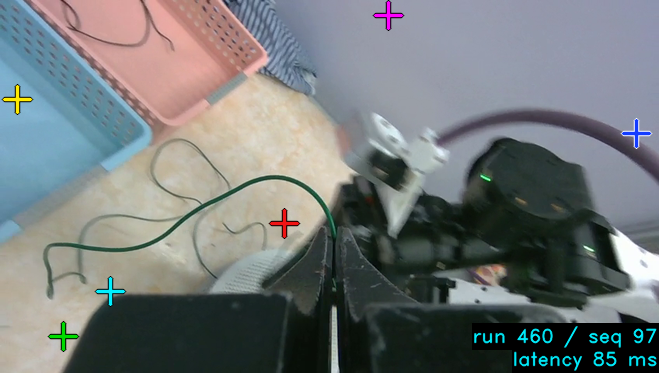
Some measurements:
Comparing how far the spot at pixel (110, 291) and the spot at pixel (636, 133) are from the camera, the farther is the spot at pixel (636, 133).
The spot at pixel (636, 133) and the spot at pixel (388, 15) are 44.5 cm apart.
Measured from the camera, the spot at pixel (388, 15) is 57.0 cm away.
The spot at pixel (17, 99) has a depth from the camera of 36.4 cm.
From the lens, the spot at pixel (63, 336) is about 33.0 cm away.
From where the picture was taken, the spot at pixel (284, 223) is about 53.3 cm away.
